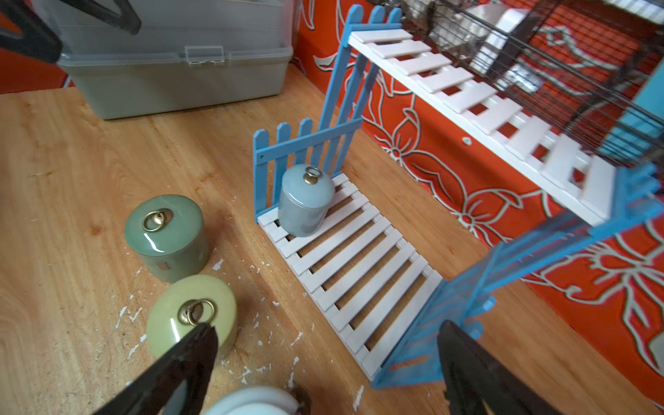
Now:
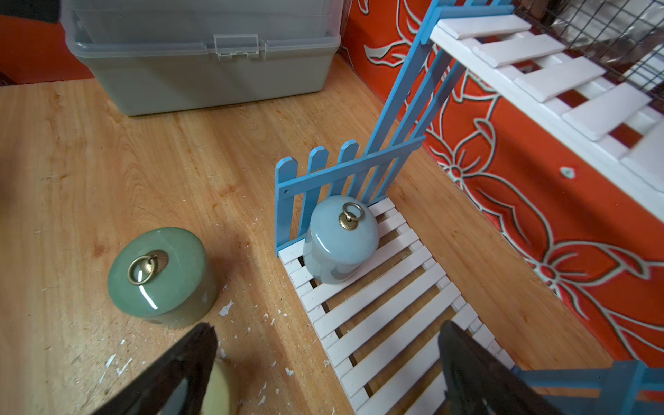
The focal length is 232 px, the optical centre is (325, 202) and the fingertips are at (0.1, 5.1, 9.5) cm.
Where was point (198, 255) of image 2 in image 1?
[196, 212]
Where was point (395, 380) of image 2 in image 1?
[357, 298]
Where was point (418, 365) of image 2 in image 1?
[373, 286]
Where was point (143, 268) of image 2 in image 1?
[153, 221]
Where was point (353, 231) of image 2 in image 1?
[315, 185]
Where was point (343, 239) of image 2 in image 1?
[307, 191]
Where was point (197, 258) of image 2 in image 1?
[195, 214]
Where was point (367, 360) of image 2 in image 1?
[335, 287]
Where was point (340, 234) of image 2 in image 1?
[305, 188]
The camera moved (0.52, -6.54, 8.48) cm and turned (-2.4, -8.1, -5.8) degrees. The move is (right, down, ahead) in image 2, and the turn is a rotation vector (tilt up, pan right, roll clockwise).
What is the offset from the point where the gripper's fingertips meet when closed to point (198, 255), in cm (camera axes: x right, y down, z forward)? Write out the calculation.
Same point in image 1: (196, 212)
Lens distortion: small
With the camera's turn undone = (196, 212) rotated by (2.4, 8.1, 5.8) degrees = (236, 191)
Shift in y = 191 - 255 = -64 px
Pixels from centre = 191 - 202 = -11 px
Depth = (focal length × move down - pixels from centre × move ahead) / shift = (232 × (-6.54) - (-11) × 8.48) / (-64) = (-1517.28 - (-93.28)) / (-64) = -1424 / (-64) = 22.2 cm
Right of the camera ≈ -12.0 cm
Down from the camera ≈ 4.8 cm
Offset = (right, down, depth) - fingertips = (-12.0, 4.8, 22.2) - (0.1, 5.1, 9.5) = (-12.1, -0.3, 12.7) cm
Between the fingers? no
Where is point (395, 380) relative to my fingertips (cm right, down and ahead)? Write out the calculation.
Same point in image 1: (357, 298)
Lens distortion: small
With the camera's turn undone = (357, 298) rotated by (2.4, 8.1, 5.8) degrees = (381, 294)
Shift in y = 294 - 380 = -86 px
Pixels from centre = 294 - 202 = 92 px
Depth = (focal length × move down - pixels from centre × move ahead) / shift = (232 × (-6.54) - 92 × 8.48) / (-86) = (-1517.28 - 780.16) / (-86) = -2297.44 / (-86) = 26.7 cm
Right of the camera ≈ 8.1 cm
Down from the camera ≈ 19.2 cm
Offset = (right, down, depth) - fingertips = (8.1, 19.2, 26.7) - (0.1, 5.1, 9.5) = (8.0, 14.1, 17.2) cm
Between the fingers? no
